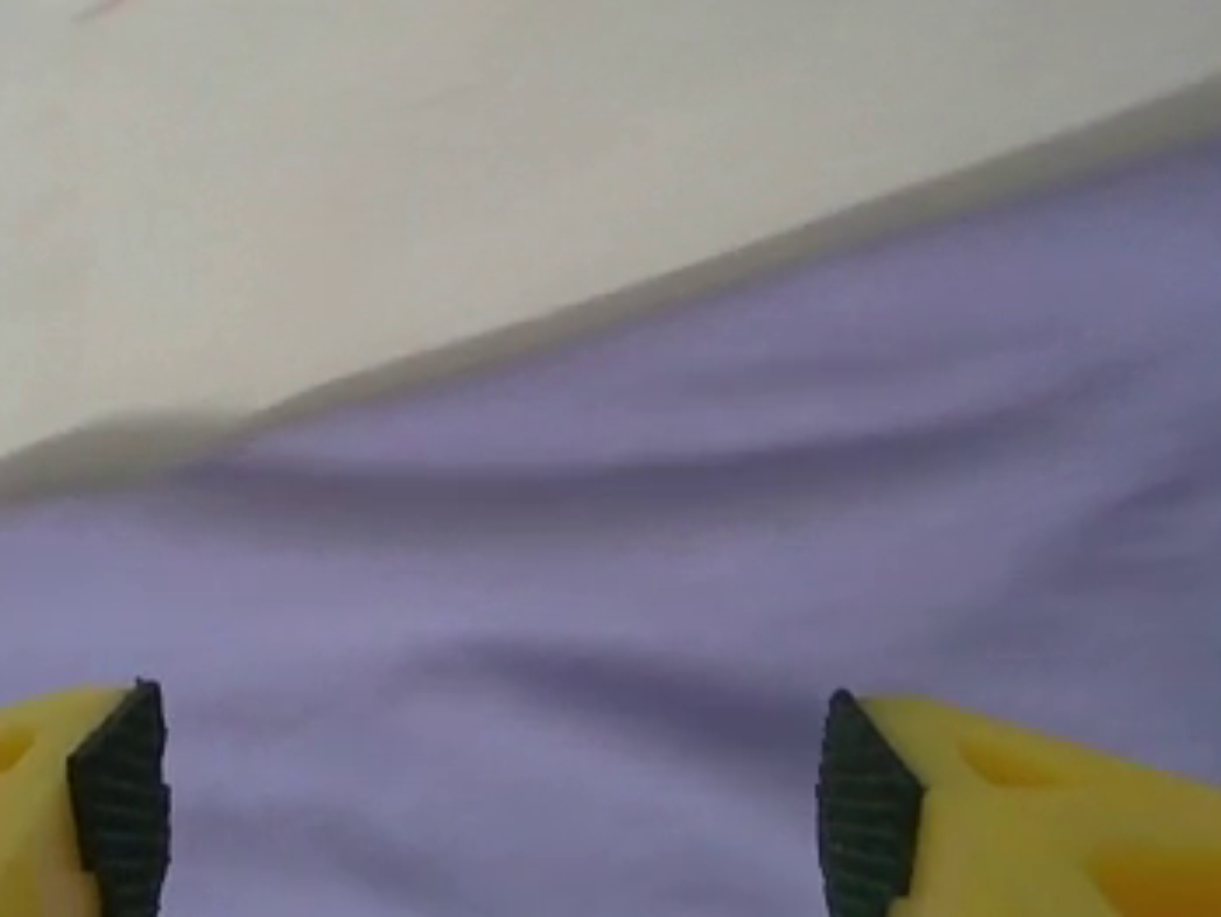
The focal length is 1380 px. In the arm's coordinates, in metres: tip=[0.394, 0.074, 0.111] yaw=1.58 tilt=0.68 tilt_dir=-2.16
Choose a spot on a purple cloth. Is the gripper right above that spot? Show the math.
Purple cloth: pixel (939, 442)
Spot straight below the gripper: (921, 466)
Error right in the image ≈ 0.002 m
Error up in the image ≈ 0.003 m
Image right, in the arm's axes = (cos(yaw), sin(yaw)) = (cos(1.58), sin(1.58)) = (-0.009, 1.000)
Image up, in the arm's axes = (-sin(yaw), cos(yaw)) = (-1.000, -0.009)
Move = error right * image right + error up * image up = 0.002 * (-0.009, 1.000) + 0.003 * (-1.000, -0.009) = (-0.003, 0.002) m
Target = tip + move = (0.394, 0.074) + (-0.003, 0.002) = (0.391, 0.076) m
Distance to move = sqrt((-0.003)^2 + 0.002^2) = 0.004 m
Lined up (within 0.02 m)? 0.004 < 0.02, so yes
